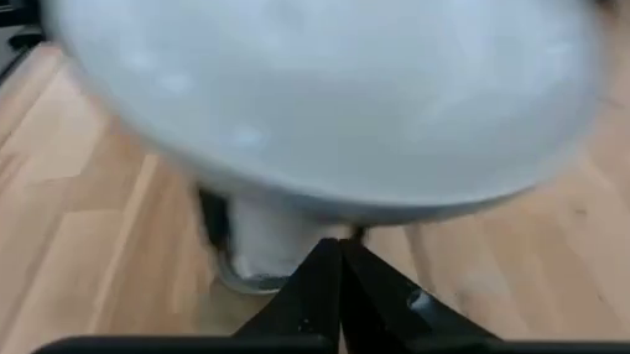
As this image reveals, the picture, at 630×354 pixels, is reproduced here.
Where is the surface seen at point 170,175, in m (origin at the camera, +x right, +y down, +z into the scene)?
(-0.103, -0.001, 0.281)

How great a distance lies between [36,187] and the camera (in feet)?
0.92

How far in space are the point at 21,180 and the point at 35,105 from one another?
0.11 meters

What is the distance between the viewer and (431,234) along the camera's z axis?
23.0 centimetres

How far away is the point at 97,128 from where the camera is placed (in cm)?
32.8

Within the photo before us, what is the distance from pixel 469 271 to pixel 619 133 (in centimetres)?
16.1

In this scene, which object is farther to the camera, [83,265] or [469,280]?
[83,265]

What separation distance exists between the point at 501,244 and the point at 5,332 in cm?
27.0

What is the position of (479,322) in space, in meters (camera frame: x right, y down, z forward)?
(0.078, 0.069, 0.192)

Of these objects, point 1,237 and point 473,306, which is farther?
point 1,237

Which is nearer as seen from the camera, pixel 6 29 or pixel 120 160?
pixel 120 160

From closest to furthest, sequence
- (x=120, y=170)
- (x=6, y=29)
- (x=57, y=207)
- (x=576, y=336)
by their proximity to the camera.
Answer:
(x=576, y=336) < (x=57, y=207) < (x=120, y=170) < (x=6, y=29)

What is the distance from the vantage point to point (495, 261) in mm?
215

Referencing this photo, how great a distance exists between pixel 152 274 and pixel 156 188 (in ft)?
0.23

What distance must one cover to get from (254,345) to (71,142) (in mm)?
343

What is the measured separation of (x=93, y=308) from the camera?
0.21 meters

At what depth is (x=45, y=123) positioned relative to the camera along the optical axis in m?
0.34

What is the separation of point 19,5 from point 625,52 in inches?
26.14

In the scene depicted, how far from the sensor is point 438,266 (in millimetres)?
215

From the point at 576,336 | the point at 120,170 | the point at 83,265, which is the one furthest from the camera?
the point at 120,170

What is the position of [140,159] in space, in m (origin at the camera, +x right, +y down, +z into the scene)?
(-0.130, -0.013, 0.295)

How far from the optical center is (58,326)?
0.20 metres

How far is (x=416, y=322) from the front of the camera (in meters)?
0.06
